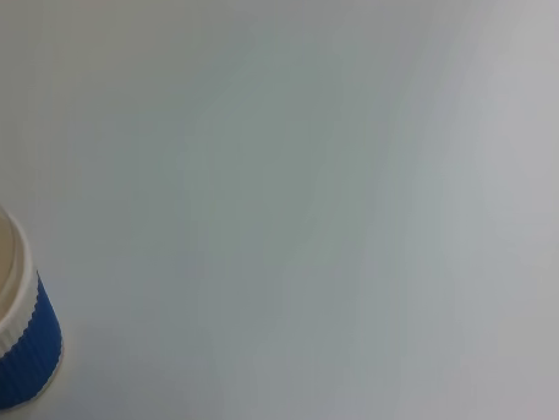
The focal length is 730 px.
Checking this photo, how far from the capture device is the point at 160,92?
45.9 cm

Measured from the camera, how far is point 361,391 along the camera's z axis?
34.8 cm

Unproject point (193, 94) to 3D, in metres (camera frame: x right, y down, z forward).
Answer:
(-0.054, -0.072, 0.458)

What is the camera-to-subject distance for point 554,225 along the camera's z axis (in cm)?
40.0

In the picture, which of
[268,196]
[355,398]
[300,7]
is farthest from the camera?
[300,7]

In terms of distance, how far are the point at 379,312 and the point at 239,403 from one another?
0.271 feet

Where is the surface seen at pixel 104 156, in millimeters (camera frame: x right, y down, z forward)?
(-103, -32, 429)

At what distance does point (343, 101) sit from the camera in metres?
0.454

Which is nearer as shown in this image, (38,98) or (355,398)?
(355,398)

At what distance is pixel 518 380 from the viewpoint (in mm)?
351

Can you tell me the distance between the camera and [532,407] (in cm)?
34.4

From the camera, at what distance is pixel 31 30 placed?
0.493 metres

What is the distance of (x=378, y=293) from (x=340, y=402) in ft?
0.198

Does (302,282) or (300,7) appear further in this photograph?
(300,7)

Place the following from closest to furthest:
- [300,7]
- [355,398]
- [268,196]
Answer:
[355,398], [268,196], [300,7]

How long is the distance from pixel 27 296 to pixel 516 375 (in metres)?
0.223

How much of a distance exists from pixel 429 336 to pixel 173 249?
0.139m

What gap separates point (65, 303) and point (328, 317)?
13.3 centimetres

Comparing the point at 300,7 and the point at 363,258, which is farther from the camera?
the point at 300,7

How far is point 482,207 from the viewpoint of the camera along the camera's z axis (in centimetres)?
40.8

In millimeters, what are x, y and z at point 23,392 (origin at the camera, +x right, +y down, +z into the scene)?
(-115, 82, 334)

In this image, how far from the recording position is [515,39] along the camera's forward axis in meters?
0.484

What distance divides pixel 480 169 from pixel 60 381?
25.1 centimetres
